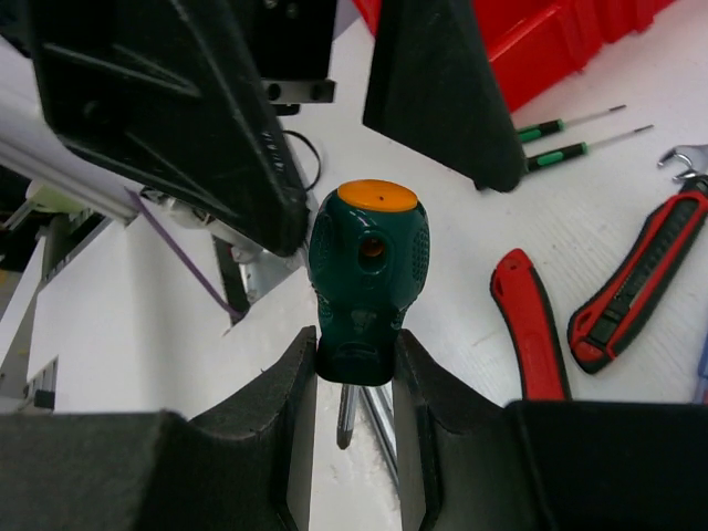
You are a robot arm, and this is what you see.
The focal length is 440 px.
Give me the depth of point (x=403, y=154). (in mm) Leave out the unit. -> 487
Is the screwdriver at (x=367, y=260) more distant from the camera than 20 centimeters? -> No.
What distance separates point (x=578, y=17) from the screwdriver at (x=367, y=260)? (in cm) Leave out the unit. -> 35.4
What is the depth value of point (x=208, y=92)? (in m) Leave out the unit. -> 0.086
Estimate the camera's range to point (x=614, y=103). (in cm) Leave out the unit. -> 37.3
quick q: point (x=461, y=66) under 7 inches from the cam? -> Yes.
